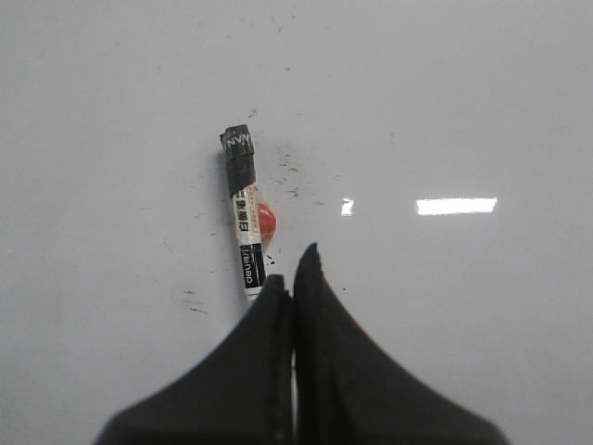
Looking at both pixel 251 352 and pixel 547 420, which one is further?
pixel 547 420

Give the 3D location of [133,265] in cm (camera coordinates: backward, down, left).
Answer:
(-32.1, 4.5, 11.5)

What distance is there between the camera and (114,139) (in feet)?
1.07

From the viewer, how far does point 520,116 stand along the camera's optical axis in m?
0.33

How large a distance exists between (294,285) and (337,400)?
5.3 cm

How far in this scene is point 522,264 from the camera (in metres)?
0.32

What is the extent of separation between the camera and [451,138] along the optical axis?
32.6 centimetres

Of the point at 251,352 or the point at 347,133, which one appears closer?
the point at 251,352

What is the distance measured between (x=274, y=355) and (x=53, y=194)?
0.977 feet

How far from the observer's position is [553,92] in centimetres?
32.8

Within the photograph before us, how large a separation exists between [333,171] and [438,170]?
0.247 feet

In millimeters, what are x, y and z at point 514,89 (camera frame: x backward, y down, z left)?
(-329, -81, -156)

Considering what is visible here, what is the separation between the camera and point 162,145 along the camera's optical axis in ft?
1.07

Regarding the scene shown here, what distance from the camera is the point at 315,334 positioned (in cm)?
9.1

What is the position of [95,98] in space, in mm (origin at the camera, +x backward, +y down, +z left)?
(-330, -74, 145)

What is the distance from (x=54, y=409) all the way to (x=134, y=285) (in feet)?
0.33

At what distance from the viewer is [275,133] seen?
0.33 m

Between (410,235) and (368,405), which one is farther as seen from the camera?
(410,235)

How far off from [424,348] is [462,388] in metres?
0.04

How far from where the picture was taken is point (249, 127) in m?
0.33

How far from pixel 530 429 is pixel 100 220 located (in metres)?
0.33
